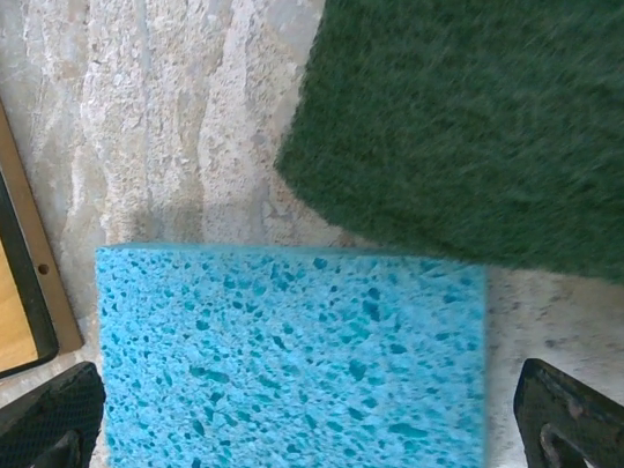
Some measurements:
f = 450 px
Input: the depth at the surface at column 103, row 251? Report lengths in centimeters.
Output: 14.6 cm
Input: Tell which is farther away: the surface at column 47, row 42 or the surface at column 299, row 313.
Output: the surface at column 47, row 42
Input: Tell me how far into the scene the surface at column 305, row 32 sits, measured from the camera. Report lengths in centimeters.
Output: 12.6 cm
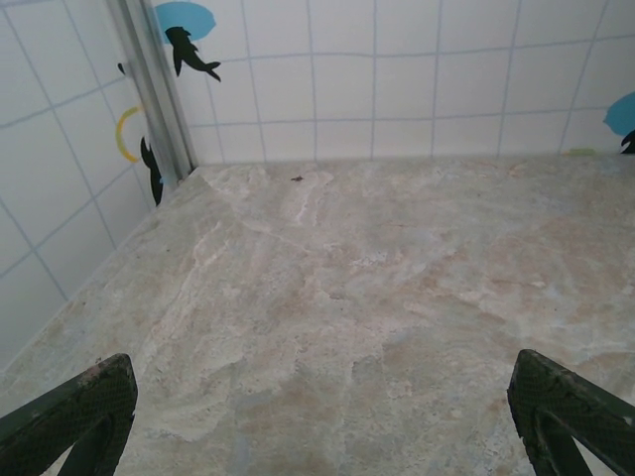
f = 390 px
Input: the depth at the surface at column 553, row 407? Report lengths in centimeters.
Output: 7.8 cm
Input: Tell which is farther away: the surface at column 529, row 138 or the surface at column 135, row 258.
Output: the surface at column 529, row 138
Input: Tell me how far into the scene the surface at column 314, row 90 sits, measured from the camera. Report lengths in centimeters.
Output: 47.1 cm
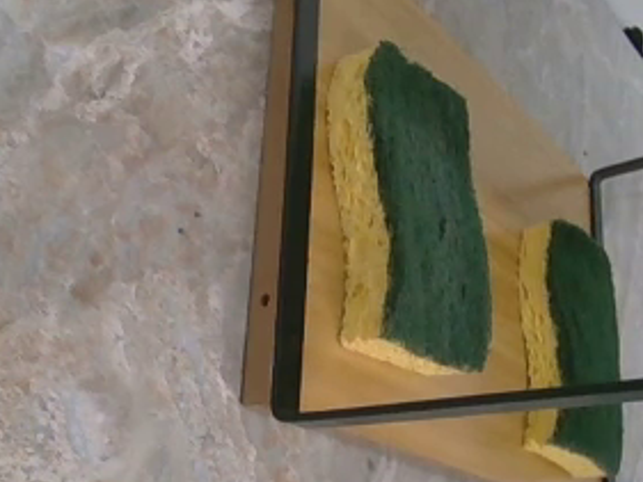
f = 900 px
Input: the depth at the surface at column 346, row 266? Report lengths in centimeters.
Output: 32.2 cm
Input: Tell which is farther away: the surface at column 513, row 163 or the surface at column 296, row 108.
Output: the surface at column 513, row 163
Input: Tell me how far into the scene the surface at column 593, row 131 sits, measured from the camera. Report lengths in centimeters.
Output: 62.5 cm
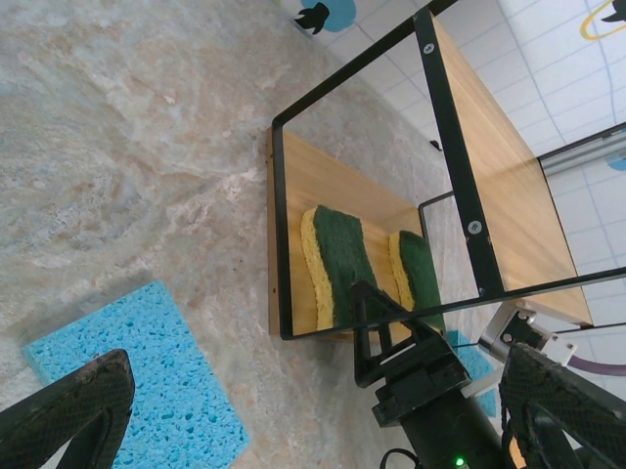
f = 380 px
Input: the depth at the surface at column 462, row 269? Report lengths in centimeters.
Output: 65.2 cm
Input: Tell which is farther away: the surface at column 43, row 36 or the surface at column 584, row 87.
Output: the surface at column 584, row 87
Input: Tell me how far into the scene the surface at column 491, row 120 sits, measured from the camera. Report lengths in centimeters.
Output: 30.6 cm
